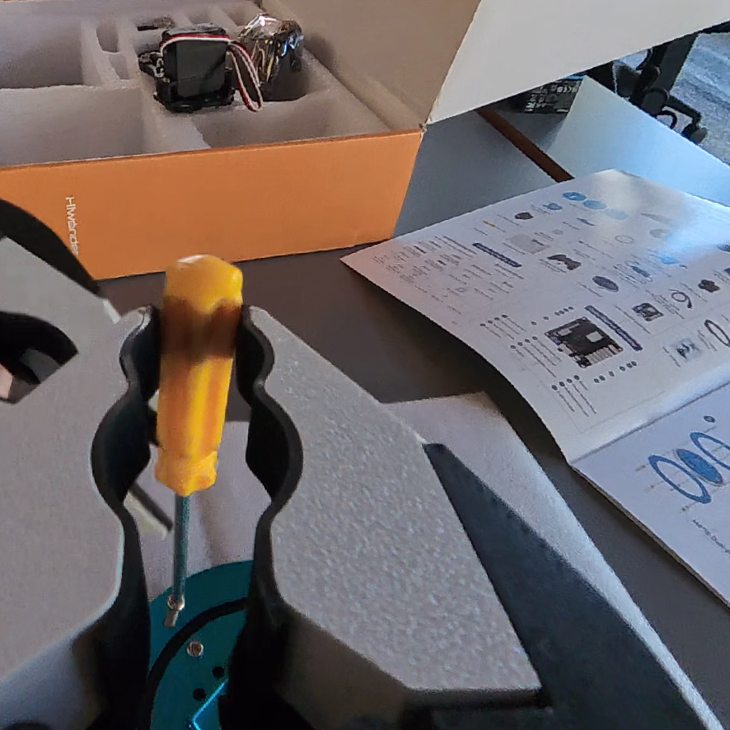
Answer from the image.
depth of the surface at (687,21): 500 millimetres
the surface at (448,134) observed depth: 665 millimetres
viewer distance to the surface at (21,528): 74 millimetres
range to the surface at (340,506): 86 millimetres
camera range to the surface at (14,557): 70 millimetres
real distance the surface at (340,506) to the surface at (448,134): 629 millimetres
